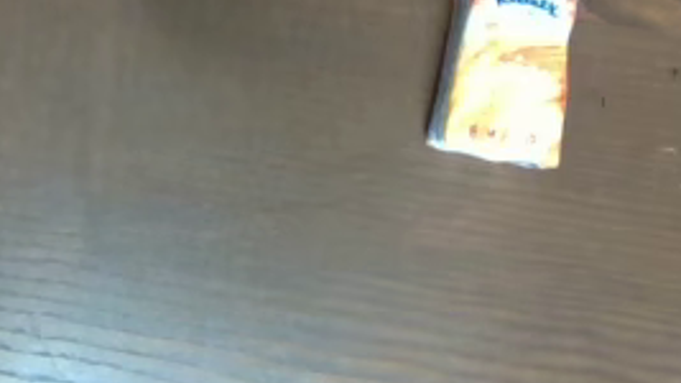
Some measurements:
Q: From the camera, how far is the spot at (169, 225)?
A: 34.2 centimetres
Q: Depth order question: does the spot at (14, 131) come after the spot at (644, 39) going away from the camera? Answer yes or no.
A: no
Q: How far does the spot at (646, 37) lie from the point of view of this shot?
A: 38.0 centimetres
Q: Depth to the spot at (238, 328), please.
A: 34.9 centimetres
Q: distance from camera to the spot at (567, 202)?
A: 37.5 centimetres
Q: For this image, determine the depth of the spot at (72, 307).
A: 33.5 centimetres
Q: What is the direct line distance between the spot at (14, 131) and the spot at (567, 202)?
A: 23.9 centimetres
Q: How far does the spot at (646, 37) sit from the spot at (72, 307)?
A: 27.8 centimetres
